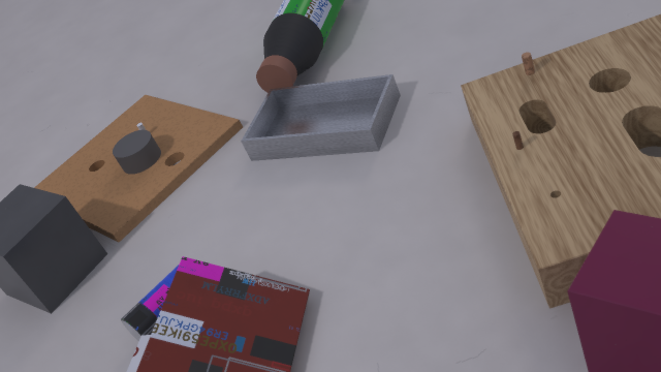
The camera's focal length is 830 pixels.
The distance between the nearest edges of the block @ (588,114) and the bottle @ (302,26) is 15.4 centimeters.
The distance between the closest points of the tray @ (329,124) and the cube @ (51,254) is 12.4 centimeters.
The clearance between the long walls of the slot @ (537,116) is 1.7 centimeters.
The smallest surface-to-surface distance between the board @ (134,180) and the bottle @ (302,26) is 3.1 centimeters.
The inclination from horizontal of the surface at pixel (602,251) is 0 degrees.
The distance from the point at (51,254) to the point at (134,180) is 10.4 centimeters.
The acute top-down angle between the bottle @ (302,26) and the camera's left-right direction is 74 degrees.
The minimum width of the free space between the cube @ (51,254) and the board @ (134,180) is 1.2 centimeters.
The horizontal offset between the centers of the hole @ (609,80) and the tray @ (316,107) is 21.1 centimeters.
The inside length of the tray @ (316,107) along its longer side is 9.9 centimeters.
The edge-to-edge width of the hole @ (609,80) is 2.4 centimeters.
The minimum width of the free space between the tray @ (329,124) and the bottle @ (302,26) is 0.5 centimeters.
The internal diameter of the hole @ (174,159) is 1.7 centimeters.
